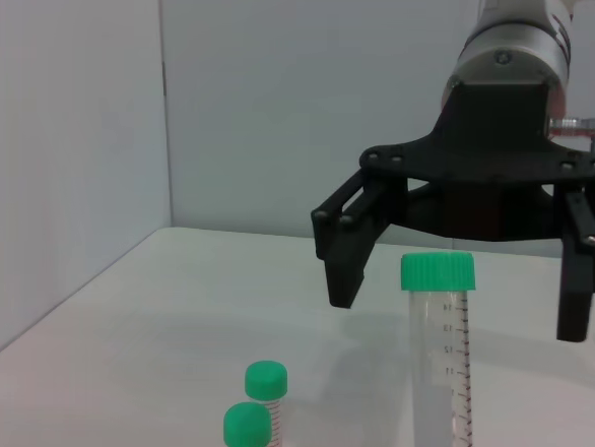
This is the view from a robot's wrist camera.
nearer of the spot at pixel (156, 413) and the spot at pixel (102, 117): spot at pixel (156, 413)
true distance the spot at pixel (53, 112) to the spot at pixel (156, 413) (cm): 30.0
nearest to cam (the spot at pixel (32, 82)|the spot at pixel (107, 276)): spot at pixel (32, 82)
further back: the spot at pixel (371, 344) or the spot at pixel (181, 239): spot at pixel (181, 239)
real distance the spot at pixel (181, 239) to the spot at pixel (102, 117) (cm): 21.3
